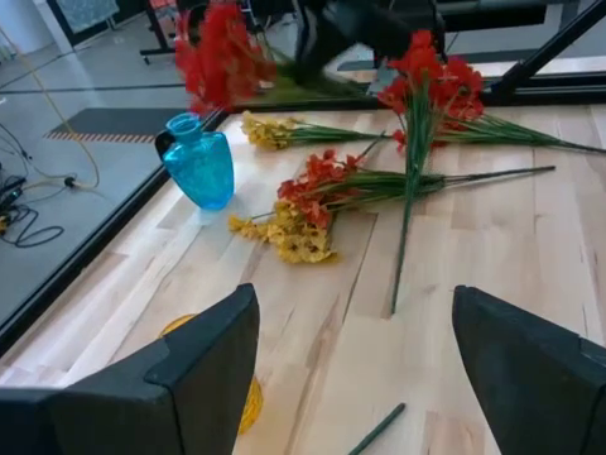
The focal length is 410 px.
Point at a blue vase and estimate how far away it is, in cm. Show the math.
Position in the image: (197, 159)
Edge pixels: (167, 126), (233, 193)
Size in the image = √((233 − 167)² + (193 − 126)²) = 94 px
Actual size ≈ 12.4 cm
Depth = focal length × actual size / size in the image = 410 × 12.4 / 94 = 54.1 cm
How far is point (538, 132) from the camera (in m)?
0.583
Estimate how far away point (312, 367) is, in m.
0.369
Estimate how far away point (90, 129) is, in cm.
317.9
